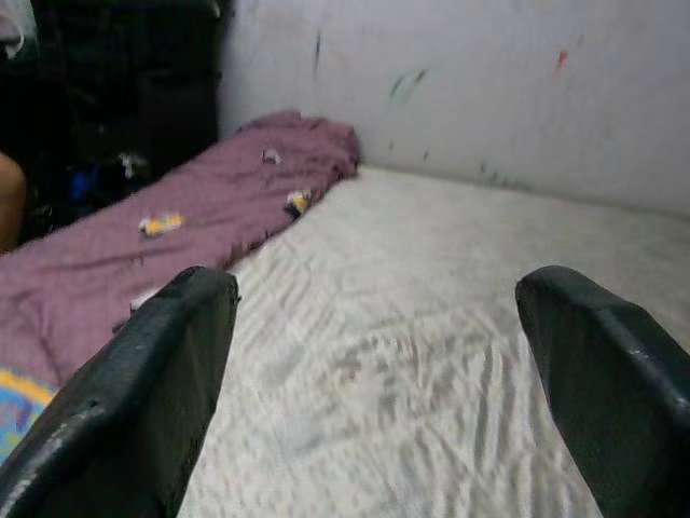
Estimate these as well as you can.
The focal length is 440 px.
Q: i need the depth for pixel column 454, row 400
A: 0.577 m
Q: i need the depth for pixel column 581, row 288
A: 0.085 m
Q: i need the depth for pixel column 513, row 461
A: 0.501 m
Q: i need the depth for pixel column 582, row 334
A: 0.078 m
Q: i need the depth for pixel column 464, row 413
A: 0.558 m
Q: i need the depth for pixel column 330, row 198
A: 1.172 m
